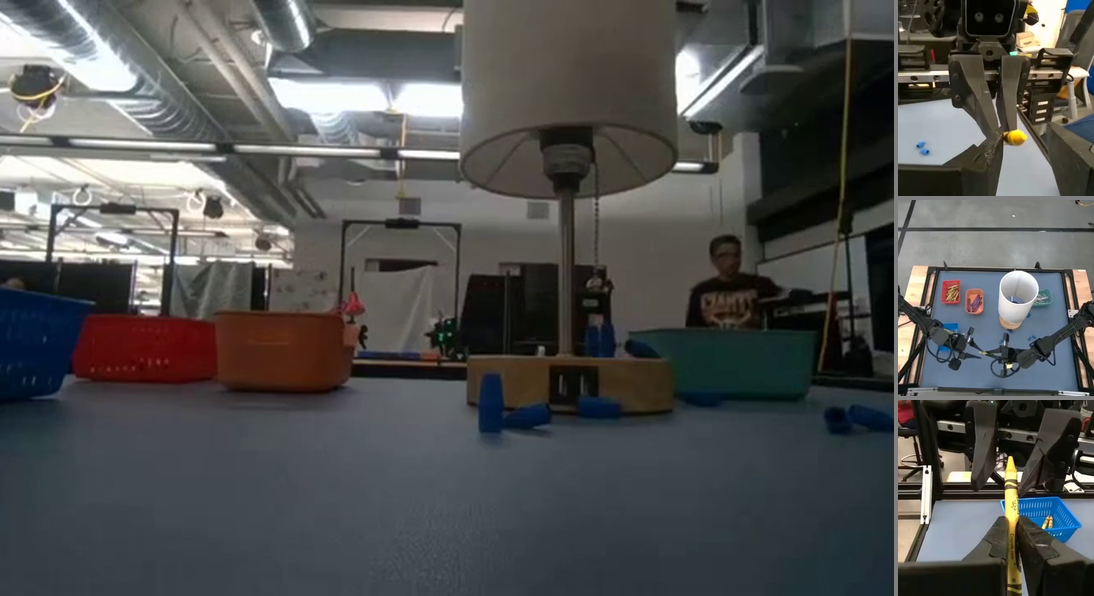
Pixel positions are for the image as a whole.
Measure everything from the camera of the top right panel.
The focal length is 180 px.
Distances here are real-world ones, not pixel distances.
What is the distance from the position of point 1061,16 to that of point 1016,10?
3095 mm

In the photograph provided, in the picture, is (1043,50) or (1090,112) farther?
(1090,112)

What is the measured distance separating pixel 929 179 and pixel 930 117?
1.723 ft

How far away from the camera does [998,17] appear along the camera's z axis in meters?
0.168

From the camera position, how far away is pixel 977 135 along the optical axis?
46.0cm

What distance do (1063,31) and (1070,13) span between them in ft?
0.492

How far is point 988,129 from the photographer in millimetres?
131

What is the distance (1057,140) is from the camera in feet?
0.273

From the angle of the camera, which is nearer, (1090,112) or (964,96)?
(964,96)

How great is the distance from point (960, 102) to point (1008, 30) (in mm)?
88

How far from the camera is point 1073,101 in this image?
1175 millimetres

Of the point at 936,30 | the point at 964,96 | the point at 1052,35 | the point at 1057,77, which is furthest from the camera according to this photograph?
the point at 1052,35

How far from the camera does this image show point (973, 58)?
0.156 meters

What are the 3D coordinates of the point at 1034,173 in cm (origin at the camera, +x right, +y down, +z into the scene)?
(8.0, 15.6, 35.9)

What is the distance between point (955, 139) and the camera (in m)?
0.448

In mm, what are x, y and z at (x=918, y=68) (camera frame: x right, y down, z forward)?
(-75, -28, 175)

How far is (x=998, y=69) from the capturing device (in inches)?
7.13
